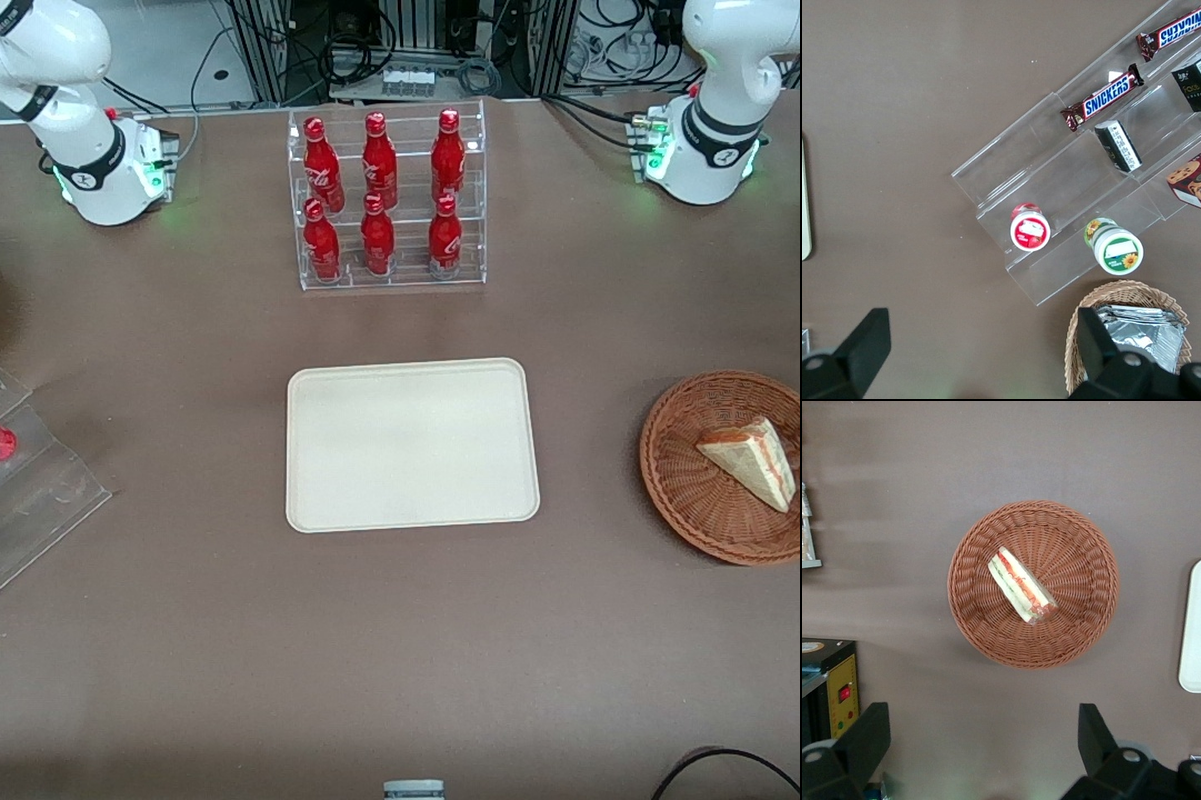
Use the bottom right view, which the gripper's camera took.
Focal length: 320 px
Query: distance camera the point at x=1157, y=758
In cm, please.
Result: 65.8 cm
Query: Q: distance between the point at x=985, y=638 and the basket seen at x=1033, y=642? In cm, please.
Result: 9.3 cm
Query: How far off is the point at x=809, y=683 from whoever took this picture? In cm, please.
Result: 50.6 cm
